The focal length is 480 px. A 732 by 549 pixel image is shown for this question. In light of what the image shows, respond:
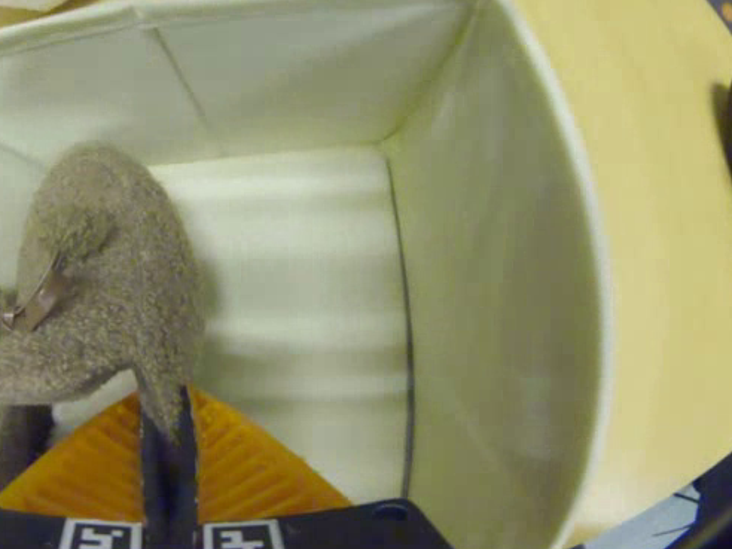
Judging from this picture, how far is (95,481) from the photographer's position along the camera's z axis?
0.084 metres

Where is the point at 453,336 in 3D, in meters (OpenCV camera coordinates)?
(0.037, 0.030, 0.195)

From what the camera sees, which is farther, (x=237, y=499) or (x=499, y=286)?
(x=499, y=286)

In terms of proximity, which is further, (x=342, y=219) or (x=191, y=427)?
(x=342, y=219)

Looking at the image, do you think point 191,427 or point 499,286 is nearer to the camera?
point 191,427

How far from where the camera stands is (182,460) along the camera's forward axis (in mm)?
100

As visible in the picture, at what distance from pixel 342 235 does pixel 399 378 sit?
0.090 meters

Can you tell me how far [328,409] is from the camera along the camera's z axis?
24.1 cm

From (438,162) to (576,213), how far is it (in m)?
0.089

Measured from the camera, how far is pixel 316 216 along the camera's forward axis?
0.240m

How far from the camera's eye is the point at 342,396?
0.796 ft

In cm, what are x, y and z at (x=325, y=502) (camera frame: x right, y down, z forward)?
(-0.3, 5.5, 9.0)

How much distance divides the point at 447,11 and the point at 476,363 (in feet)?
0.433

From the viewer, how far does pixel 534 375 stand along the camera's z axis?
0.131 meters

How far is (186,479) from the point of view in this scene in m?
0.092

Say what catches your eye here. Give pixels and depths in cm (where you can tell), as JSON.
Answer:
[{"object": "table", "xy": [647, 55]}, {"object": "shoe", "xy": [98, 271]}, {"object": "open box", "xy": [525, 234], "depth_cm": 13.0}]

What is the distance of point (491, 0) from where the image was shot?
4.16 inches

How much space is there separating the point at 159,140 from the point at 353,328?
0.140 metres
